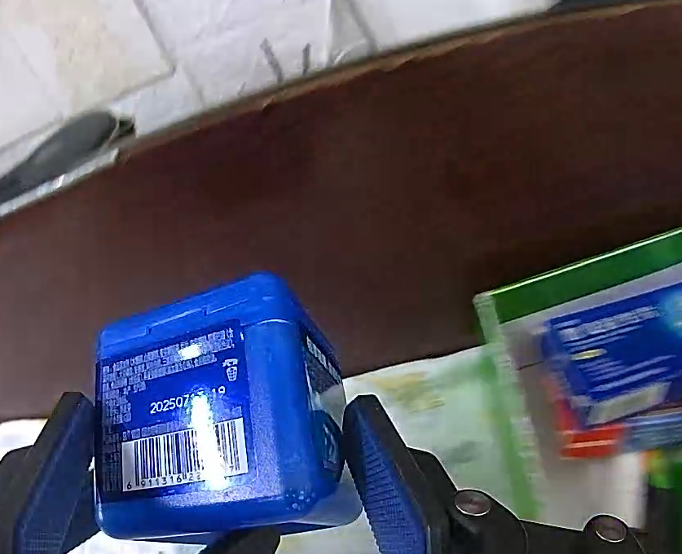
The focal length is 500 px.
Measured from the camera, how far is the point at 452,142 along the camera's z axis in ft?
0.57

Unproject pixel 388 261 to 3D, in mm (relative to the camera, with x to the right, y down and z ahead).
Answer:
(20, -7, 211)

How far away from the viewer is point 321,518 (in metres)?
0.10

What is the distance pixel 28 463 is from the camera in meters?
0.08

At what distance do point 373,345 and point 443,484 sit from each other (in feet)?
0.52

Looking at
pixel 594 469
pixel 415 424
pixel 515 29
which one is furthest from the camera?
pixel 415 424

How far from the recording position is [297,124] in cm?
16.3

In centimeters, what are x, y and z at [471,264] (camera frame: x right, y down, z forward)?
(5.8, -0.5, 21.8)

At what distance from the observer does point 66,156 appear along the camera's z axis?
1.491 ft

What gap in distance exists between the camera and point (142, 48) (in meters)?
0.61

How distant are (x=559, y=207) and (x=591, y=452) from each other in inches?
4.15

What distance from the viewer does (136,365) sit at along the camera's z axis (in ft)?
0.36

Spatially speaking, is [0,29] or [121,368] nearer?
[121,368]

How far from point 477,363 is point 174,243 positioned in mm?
164

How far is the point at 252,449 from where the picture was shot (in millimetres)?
95

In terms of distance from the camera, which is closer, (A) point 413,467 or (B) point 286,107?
(A) point 413,467

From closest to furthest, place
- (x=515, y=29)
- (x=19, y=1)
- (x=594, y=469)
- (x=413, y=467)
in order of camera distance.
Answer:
(x=413, y=467)
(x=515, y=29)
(x=594, y=469)
(x=19, y=1)

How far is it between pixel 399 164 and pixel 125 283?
0.13 metres

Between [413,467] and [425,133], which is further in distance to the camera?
[425,133]

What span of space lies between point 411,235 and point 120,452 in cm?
14.0

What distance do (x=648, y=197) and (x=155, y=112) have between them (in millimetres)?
673

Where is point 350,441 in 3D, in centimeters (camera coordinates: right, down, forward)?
(0.3, 3.8, 11.2)

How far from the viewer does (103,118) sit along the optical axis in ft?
1.57
